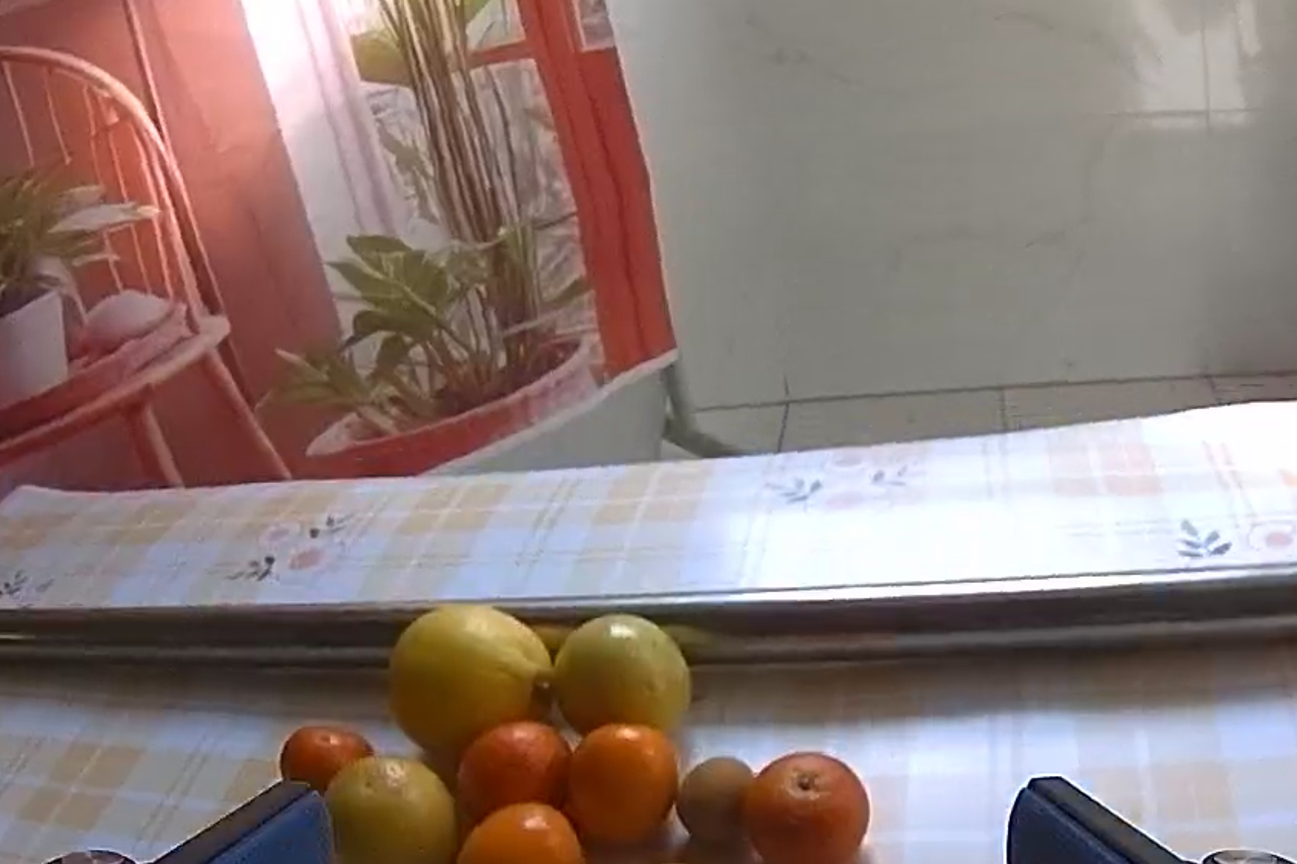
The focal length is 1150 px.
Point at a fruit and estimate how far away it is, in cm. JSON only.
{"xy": [804, 812], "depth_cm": 32.0}
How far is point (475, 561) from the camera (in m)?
0.520
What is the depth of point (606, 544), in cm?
50.9
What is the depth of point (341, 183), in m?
1.055
